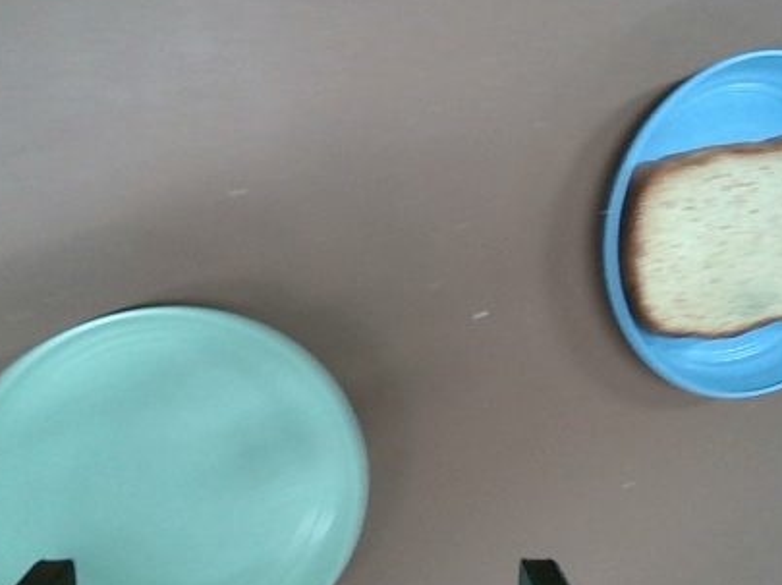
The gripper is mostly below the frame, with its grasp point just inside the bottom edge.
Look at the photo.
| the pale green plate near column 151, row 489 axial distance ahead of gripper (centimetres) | 22.2 |
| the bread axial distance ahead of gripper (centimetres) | 27.6 |
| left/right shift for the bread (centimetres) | 23.6 to the right |
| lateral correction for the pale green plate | left |
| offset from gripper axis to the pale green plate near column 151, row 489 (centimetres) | 9.3 to the left; 6.1 down |
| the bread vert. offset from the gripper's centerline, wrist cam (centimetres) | 7.1 up |
